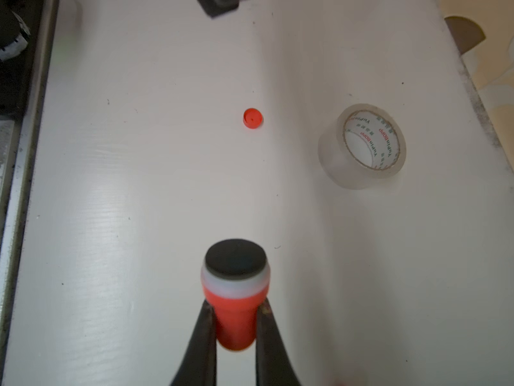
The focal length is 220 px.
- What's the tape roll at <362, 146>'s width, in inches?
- 4.2 inches.
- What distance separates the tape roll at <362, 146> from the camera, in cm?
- 30.2 centimeters.
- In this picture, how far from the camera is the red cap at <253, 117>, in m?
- 0.294 meters.
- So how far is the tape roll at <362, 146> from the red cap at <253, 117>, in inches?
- 6.2 inches.
